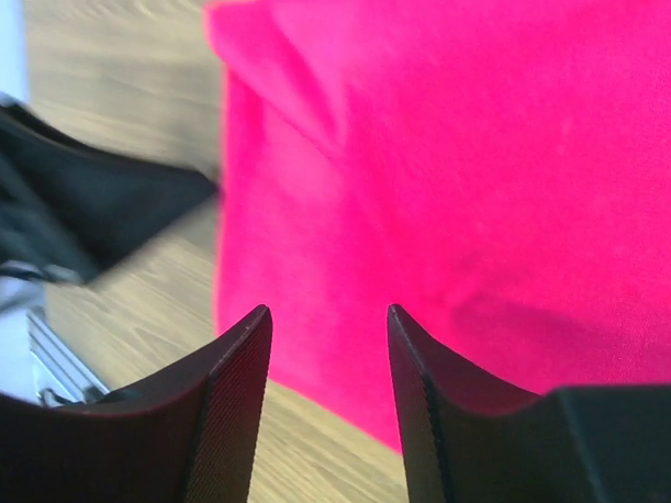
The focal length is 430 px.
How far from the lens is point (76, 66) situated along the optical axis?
0.41m

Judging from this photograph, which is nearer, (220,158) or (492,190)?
(492,190)

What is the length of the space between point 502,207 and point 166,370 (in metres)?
0.14

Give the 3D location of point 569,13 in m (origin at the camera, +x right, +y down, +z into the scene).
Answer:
(0.080, -0.081, 0.146)

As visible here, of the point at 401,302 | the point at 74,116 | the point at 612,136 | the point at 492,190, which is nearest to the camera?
the point at 612,136

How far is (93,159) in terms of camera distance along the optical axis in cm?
20.9

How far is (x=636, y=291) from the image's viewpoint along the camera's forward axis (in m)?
0.14

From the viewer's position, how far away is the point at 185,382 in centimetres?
8.4

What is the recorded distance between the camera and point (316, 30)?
20.7 centimetres

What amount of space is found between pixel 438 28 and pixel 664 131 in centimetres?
9.0

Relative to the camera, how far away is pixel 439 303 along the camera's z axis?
0.20m

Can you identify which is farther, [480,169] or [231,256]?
[231,256]

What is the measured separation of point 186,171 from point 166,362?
228 mm

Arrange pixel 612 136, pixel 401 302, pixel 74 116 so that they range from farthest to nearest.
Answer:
1. pixel 74 116
2. pixel 401 302
3. pixel 612 136

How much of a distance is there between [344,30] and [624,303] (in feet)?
0.53

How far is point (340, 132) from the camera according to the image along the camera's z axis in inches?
7.85

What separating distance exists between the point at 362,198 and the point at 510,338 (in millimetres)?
90

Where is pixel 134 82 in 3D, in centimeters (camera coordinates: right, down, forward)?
(-16.1, -13.5, 34.8)

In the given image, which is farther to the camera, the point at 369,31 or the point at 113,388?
the point at 113,388

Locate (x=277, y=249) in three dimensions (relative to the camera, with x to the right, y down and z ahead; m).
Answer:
(-0.032, -0.001, 0.241)

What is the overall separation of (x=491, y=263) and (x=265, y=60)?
14.6 centimetres

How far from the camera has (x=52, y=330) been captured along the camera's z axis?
1.920ft

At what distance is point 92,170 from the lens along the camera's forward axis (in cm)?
21.0
